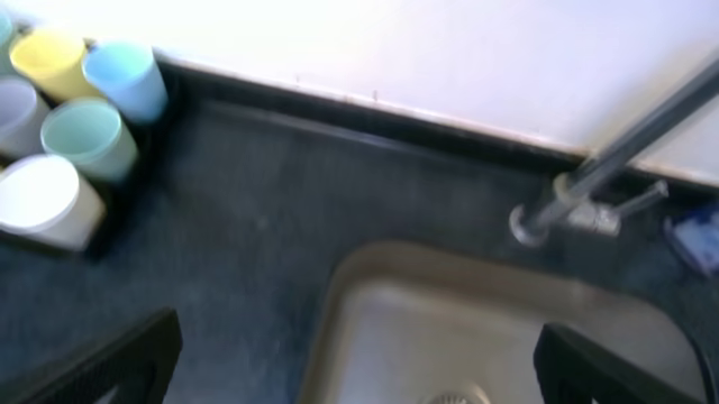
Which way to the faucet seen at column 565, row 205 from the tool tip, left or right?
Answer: right
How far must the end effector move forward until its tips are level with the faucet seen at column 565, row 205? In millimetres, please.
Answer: 261
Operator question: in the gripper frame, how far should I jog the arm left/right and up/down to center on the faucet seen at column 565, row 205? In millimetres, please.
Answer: right: 205, down: 100
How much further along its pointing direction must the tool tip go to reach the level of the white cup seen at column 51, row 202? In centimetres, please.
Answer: 22.3
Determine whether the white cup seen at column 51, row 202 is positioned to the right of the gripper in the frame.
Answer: No
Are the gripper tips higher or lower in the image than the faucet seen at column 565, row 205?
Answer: Lower
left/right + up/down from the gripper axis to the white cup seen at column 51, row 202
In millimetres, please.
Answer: left: 287, down: 81
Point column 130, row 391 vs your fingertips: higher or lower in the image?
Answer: Lower
